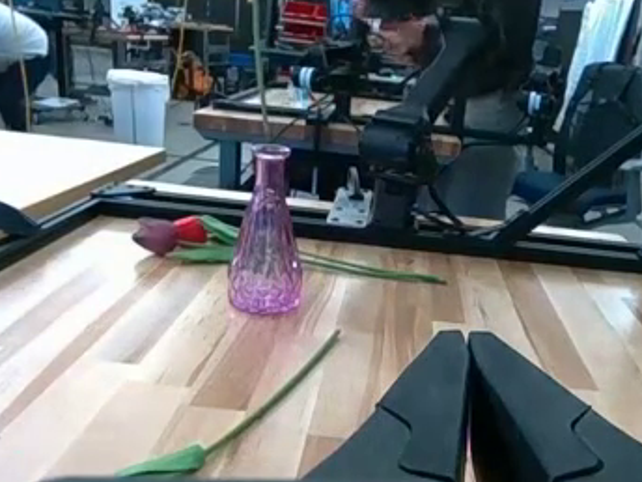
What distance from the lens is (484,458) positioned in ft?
0.278

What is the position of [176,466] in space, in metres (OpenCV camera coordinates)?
(-0.083, 0.131, 0.365)

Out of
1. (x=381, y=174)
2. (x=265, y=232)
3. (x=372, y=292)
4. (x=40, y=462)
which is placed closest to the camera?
(x=40, y=462)

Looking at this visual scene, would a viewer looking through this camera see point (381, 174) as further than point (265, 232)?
Yes

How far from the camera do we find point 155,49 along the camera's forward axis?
514.7cm

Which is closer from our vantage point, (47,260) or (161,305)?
(161,305)

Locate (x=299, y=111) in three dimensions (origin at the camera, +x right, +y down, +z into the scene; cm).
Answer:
(-5.9, -40.4, 192.9)

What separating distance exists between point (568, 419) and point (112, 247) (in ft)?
2.250

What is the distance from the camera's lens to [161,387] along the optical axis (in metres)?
0.448

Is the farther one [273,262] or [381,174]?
[381,174]

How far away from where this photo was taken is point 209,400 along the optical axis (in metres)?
0.434

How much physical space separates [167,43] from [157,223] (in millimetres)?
4813

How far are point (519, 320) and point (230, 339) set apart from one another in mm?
277

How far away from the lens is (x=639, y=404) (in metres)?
0.440

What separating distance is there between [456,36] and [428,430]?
0.785 meters

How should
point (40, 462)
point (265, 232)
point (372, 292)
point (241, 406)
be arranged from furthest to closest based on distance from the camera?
point (372, 292), point (265, 232), point (241, 406), point (40, 462)

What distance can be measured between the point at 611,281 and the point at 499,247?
0.472ft

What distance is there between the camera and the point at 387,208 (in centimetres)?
76.5

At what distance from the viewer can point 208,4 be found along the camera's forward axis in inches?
198.86

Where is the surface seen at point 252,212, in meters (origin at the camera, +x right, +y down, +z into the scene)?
(-0.058, -0.025, 0.553)

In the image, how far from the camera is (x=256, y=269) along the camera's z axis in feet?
1.797

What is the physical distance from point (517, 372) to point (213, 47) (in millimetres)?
5327

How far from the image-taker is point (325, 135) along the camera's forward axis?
1780 mm
